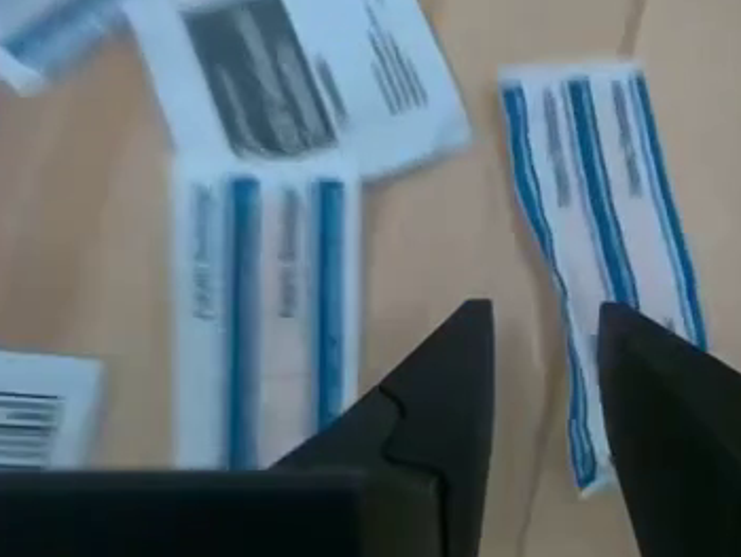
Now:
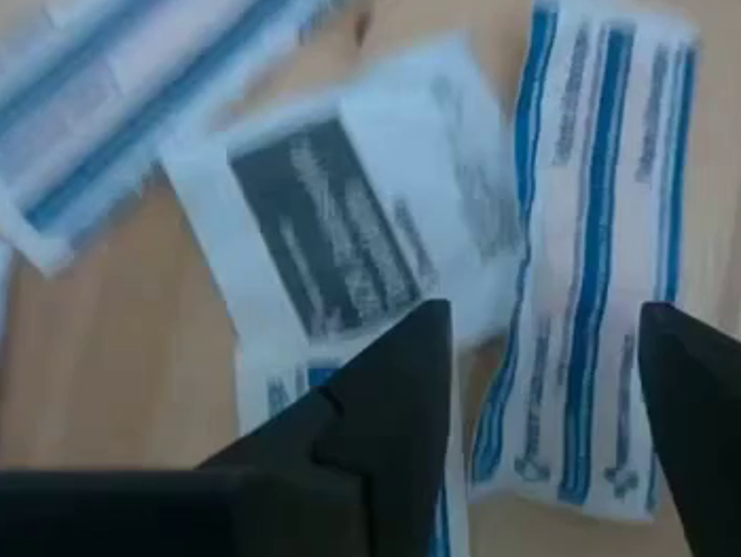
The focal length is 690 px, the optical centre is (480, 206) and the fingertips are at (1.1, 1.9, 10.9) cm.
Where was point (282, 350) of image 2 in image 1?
[213, 165]
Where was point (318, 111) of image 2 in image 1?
out of view
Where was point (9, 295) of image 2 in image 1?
out of view
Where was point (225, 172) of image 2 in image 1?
[180, 27]
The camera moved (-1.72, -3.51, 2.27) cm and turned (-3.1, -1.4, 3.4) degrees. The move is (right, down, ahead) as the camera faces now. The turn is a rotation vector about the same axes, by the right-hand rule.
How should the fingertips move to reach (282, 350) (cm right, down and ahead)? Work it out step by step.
Same point in image 1: (213, 165)
Lens distortion: small
With the camera's turn undone = (213, 165) rotated by (3.1, 1.4, -3.4) degrees = (228, 143)
Disparity in y = 143 - 350 = -207 px
Pixels from centre = 143 - 206 = -63 px
Depth = (focal length * move down - pixels from centre * move ahead) / disparity = (690 * (-3.51) - (-63) * 2.27) / (-207) = (-2421.9 - (-143.01)) / (-207) = -2278.89 / (-207) = 11.0 cm
Right of the camera = (x - centre x) * depth / focal length = (282 - 480) * 11.0 / 690 = -3.2 cm
Down from the camera = (y - centre y) * depth / focal length = (350 - 206) * 11.0 / 690 = 2.3 cm
From the fingertips = (right, down, depth) - fingertips = (-3.2, 2.3, 11.0) - (1.1, 1.9, 10.9) = (-4.3, 0.4, 0.1) cm
If I closed now, would that point be between the fingertips? maybe
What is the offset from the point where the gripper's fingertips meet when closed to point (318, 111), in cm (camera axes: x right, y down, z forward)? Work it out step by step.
Same point in image 1: out of view, so can't triangulate
Depth by eye ≈ 12.0 cm
Right of the camera = (x - centre x) * depth / focal length = (318 - 480) * 12.0 / 690 = -2.8 cm
Down from the camera = (y - centre y) * depth / focal length = (111 - 206) * 12.0 / 690 = -1.7 cm
From the fingertips = (right, down, depth) - fingertips = (-2.8, -1.7, 12.0) - (1.1, 1.9, 10.9) = (-3.9, -3.6, 1.1) cm
If I closed now, would that point be between the fingertips? no
